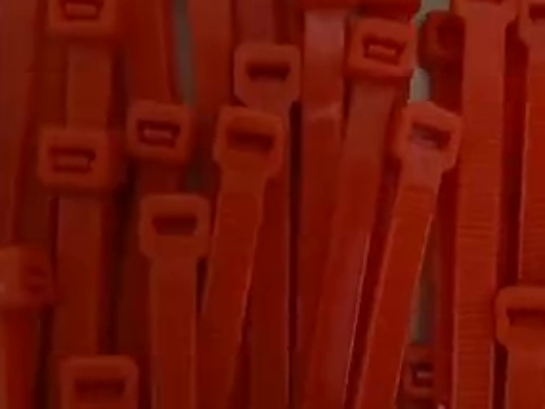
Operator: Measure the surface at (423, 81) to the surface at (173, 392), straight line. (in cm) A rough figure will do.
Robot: 6 centimetres
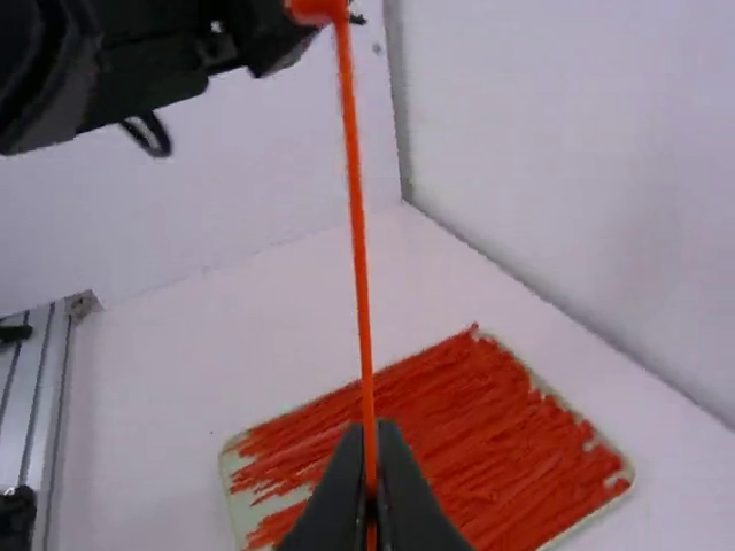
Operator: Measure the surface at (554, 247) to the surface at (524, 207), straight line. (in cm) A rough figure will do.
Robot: 8 centimetres
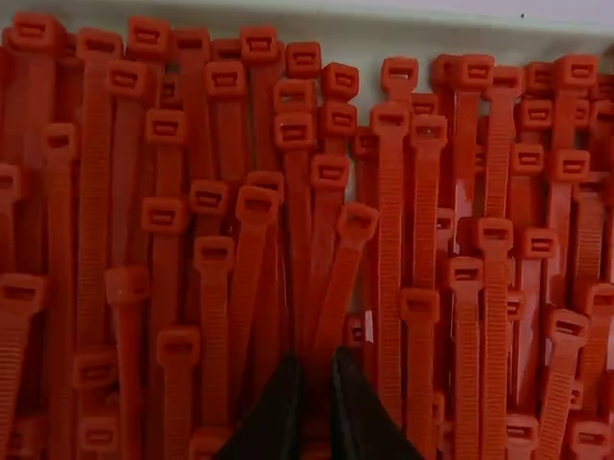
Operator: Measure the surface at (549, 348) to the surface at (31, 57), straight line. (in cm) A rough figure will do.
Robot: 15 centimetres
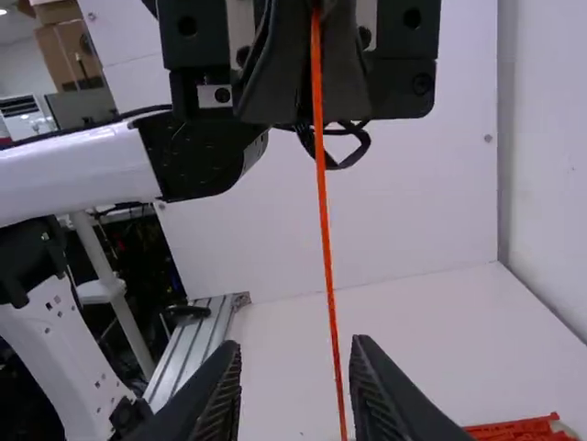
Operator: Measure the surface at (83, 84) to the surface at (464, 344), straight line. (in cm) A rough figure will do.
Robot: 241 centimetres
